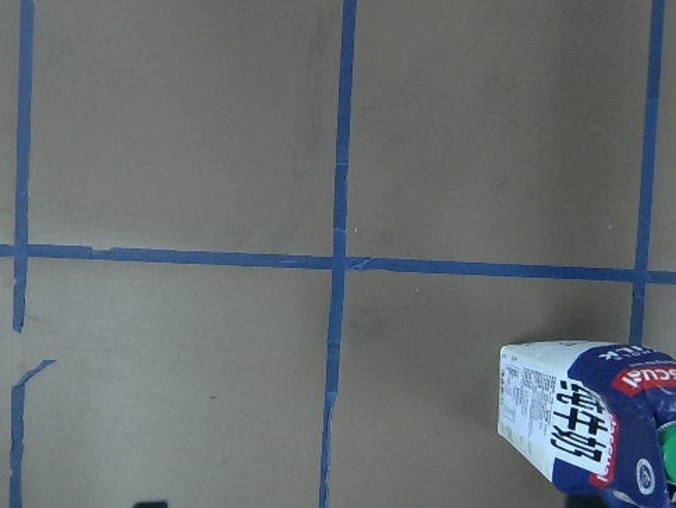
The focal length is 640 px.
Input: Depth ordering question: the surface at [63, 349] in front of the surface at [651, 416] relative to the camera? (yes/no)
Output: No.
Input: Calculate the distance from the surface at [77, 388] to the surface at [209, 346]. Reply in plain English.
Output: Straight-line distance, the surface at [77, 388] to the surface at [209, 346]: 4.3 inches.
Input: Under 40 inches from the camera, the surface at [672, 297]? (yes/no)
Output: Yes.
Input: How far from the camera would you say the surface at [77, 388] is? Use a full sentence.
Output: The distance from the camera to the surface at [77, 388] comes out to 19.4 inches.
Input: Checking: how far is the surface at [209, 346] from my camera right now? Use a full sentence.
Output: The camera sees the surface at [209, 346] at a depth of 19.6 inches.
